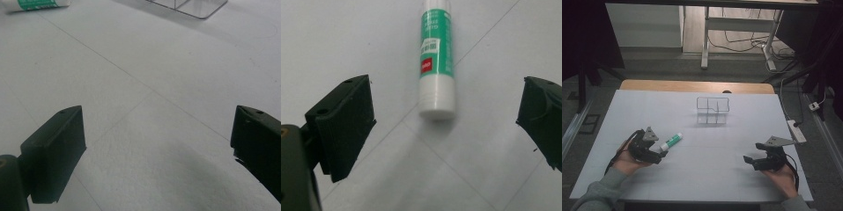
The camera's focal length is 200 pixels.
The distance from the camera to pixel (450, 153) is 141 millimetres.
The distance from the camera to pixel (508, 190) minus the distance to pixel (317, 113) comes out to 54 millimetres.
Straight-line distance, the glue stick @ (436, 55) to pixel (508, 190): 102 millimetres.
The nearer to the camera, of pixel (371, 54) and the glue stick @ (436, 55), is the glue stick @ (436, 55).
